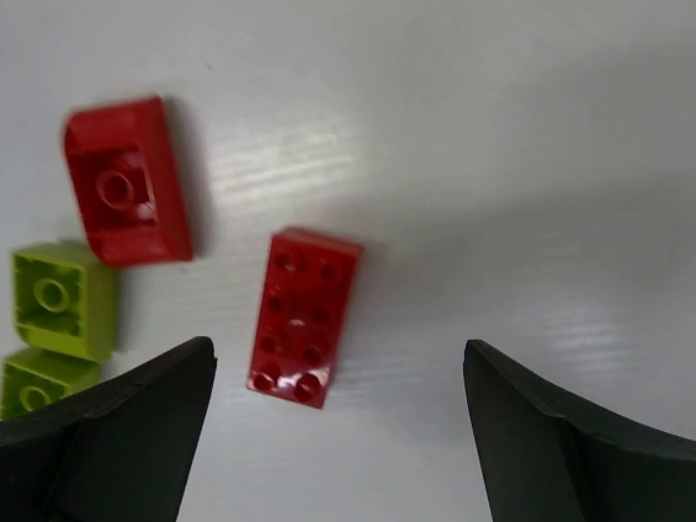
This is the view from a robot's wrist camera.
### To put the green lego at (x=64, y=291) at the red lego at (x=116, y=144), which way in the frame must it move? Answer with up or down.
Up

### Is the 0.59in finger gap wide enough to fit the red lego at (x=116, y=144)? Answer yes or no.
No

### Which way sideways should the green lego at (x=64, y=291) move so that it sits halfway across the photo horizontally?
Right

